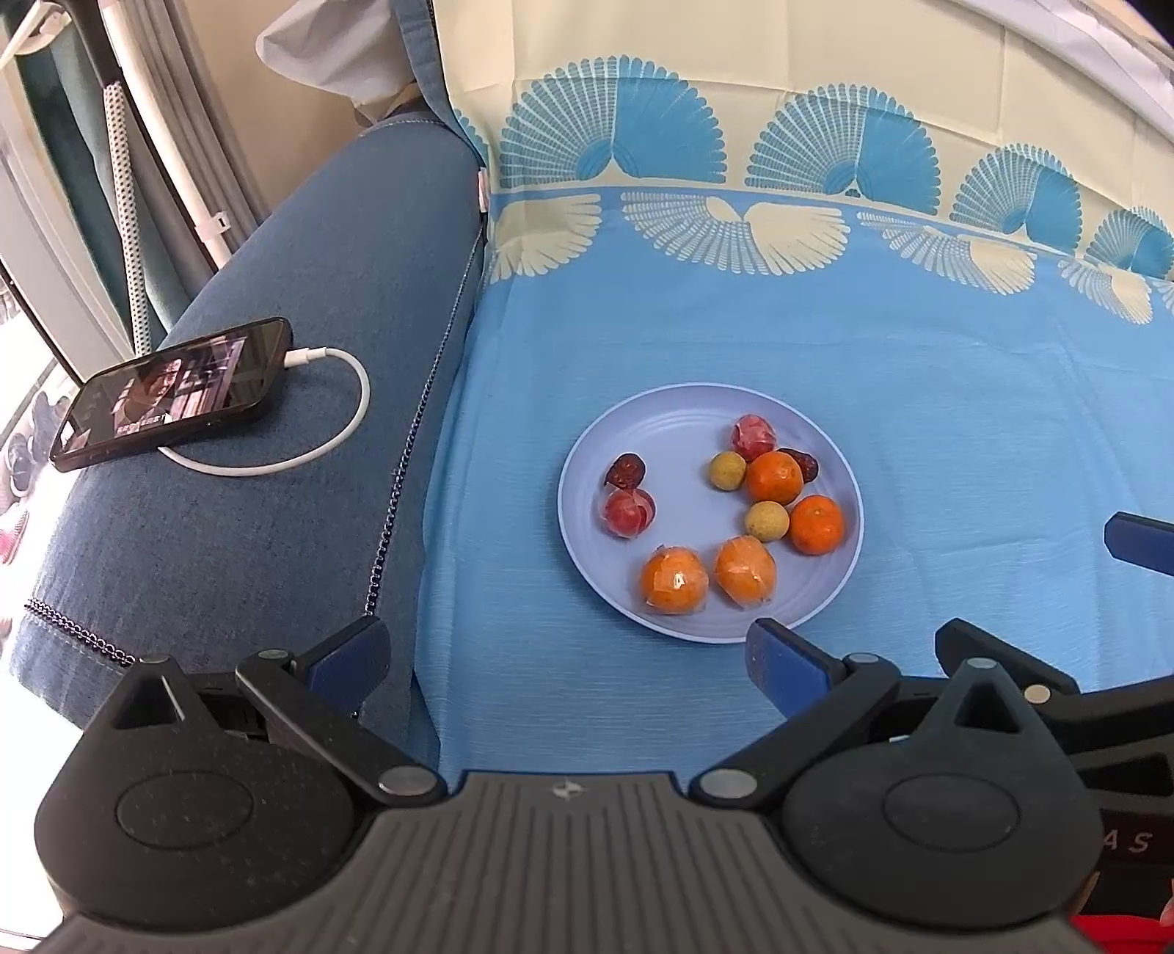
Q: Which horizontal direction does the phone at pixel 177,392 take toward the yellow-green fruit at pixel 727,468 in this image, right or left?
A: Right.
Q: Taking the phone at pixel 177,392 as the reference, is the yellow-green fruit at pixel 727,468 farther or closer from the camera's point of view?
A: Farther.
Q: Someone wants to drag the phone at pixel 177,392 to the red fruit at pixel 629,511. Do they drag it right or left in the picture?
A: Right.
Q: Assess: is the red fruit at pixel 629,511 narrow enough for a finger spread of 2 centimeters? Write 1 for yes and 0 for no.
A: 0
